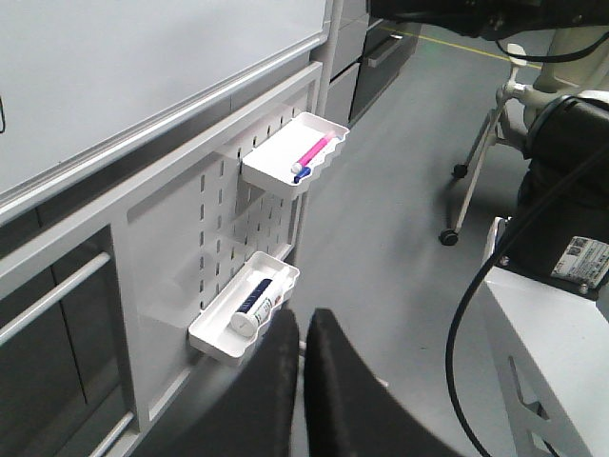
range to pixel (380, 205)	2.014m
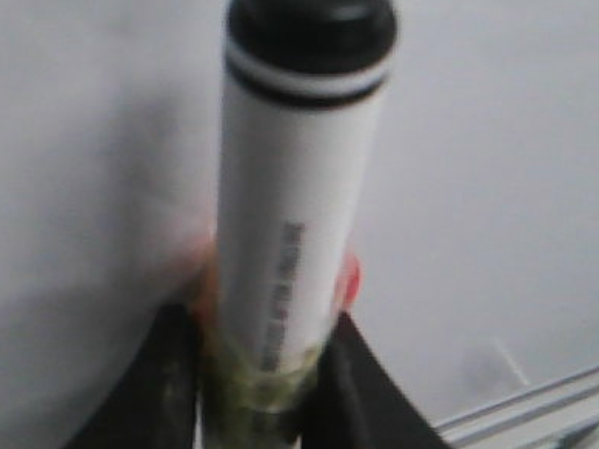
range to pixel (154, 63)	0.082m
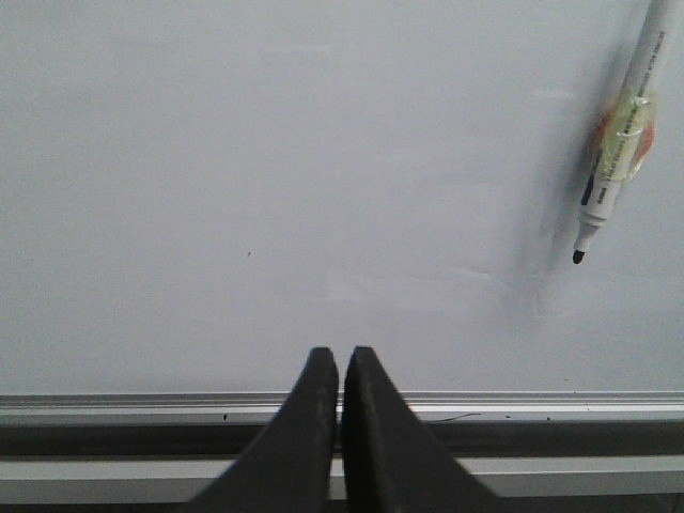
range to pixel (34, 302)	0.279m
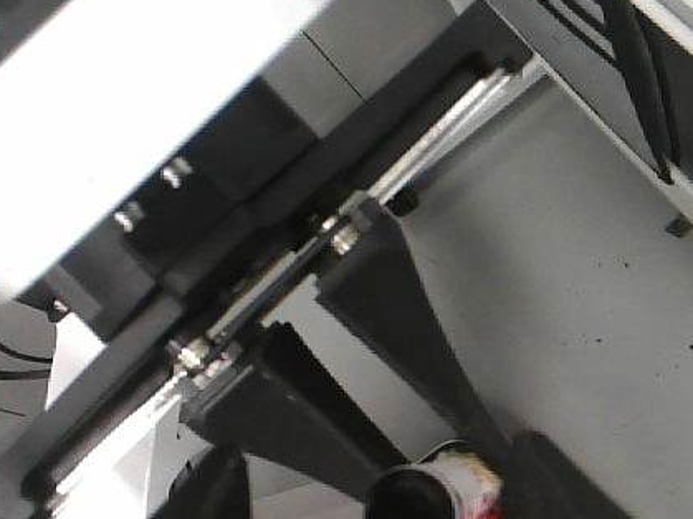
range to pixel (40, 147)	0.100m
